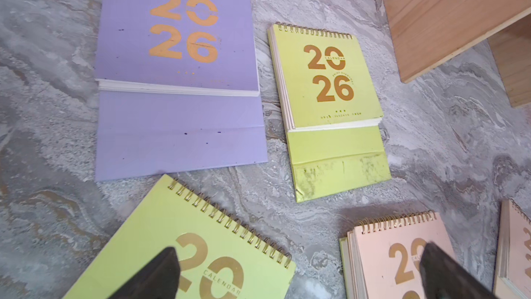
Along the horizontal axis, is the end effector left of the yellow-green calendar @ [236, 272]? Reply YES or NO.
NO
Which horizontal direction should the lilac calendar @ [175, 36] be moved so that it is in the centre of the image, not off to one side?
right
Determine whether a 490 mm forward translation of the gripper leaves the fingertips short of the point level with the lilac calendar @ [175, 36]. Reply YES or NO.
NO
